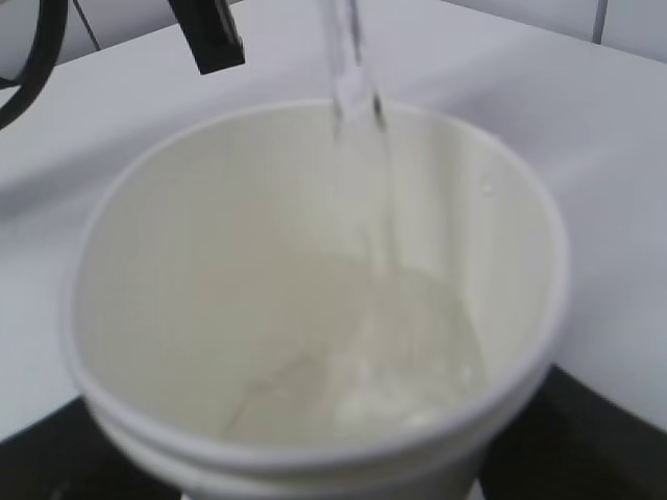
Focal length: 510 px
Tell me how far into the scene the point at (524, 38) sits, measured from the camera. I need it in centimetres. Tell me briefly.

About 42.5 cm from the camera.

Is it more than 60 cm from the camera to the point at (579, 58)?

No.

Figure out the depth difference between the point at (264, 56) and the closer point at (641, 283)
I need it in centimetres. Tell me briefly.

By about 28.9 cm.

